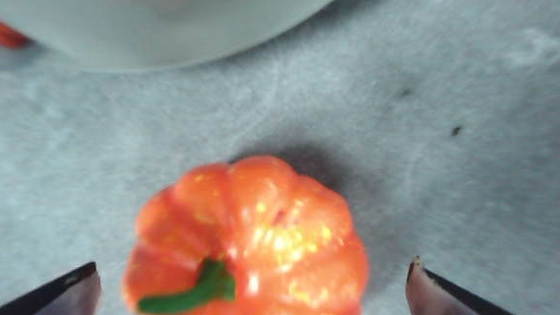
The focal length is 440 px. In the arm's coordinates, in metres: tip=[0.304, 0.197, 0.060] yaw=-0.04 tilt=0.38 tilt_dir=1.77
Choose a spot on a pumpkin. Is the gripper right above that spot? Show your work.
Pumpkin: pixel (247, 274)
Where the gripper would land: (255, 273)
Gap right in the image ≈ -0.002 m
Gap up in the image ≈ -0.001 m
Image right, in the arm's axes = (cos(yaw), sin(yaw)) = (cos(-0.04), sin(-0.04)) = (0.999, -0.040)
Image up, in the arm's axes = (-sin(yaw), cos(yaw)) = (0.040, 0.999)
Move = gap right × image right + gap up × image up = -0.002 × (0.999, -0.040) + (-0.001) × (0.040, 0.999) = (-0.002, -0.001) m
Goal = tip + move = (0.304, 0.197) + (-0.002, -0.001) = (0.302, 0.196) m
Length of the move = √((-0.002)² + (-0.001)²) = 0.002 m
Lined up (within 0.02 m)? 0.002 < 0.02, so yes
